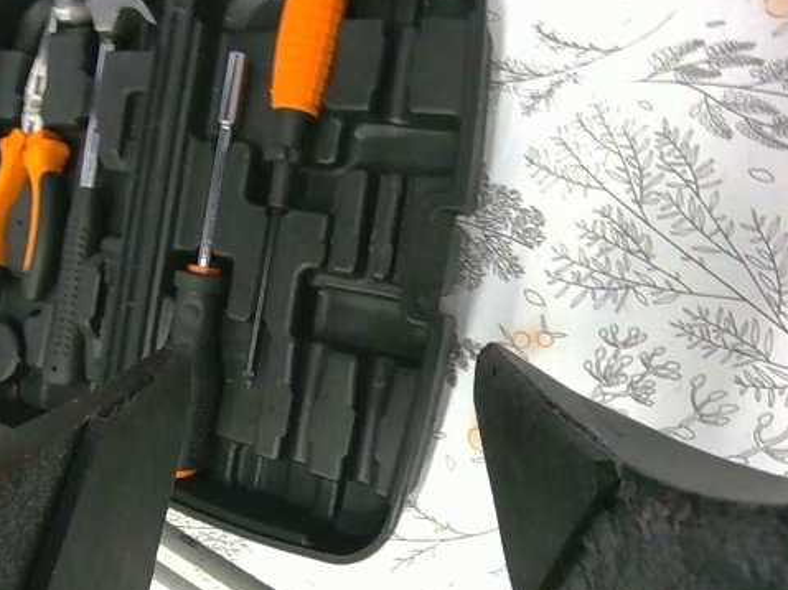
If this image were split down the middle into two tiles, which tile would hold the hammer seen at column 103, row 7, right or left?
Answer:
left
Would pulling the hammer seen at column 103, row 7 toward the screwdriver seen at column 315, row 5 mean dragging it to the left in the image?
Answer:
no
